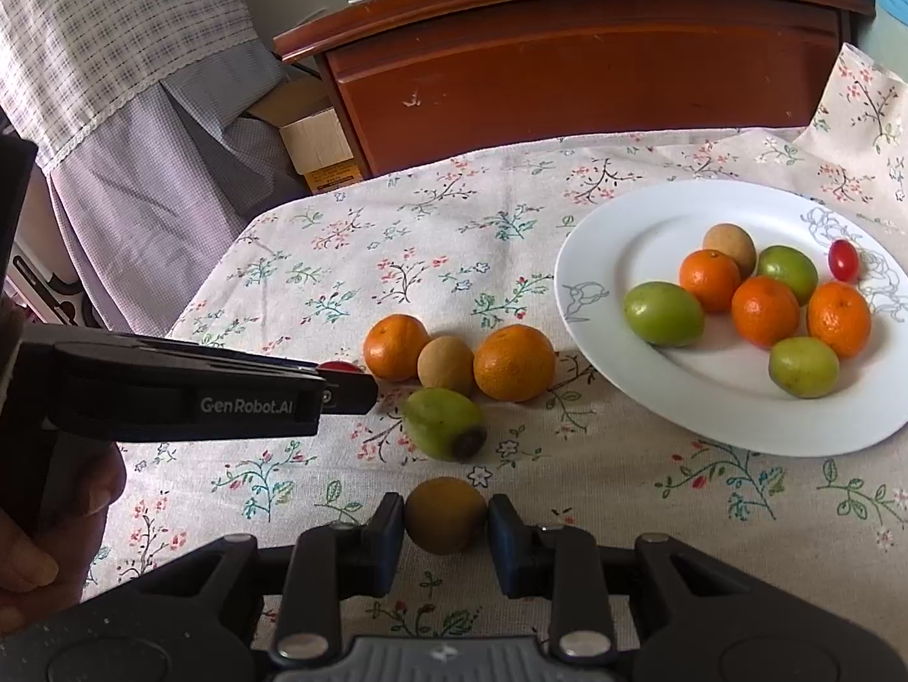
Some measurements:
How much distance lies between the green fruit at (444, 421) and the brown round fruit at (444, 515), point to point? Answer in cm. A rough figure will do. Best guess: 5 centimetres.
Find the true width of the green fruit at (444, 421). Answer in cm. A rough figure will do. About 3 centimetres across.
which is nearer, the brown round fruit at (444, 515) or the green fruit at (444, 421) That's the brown round fruit.
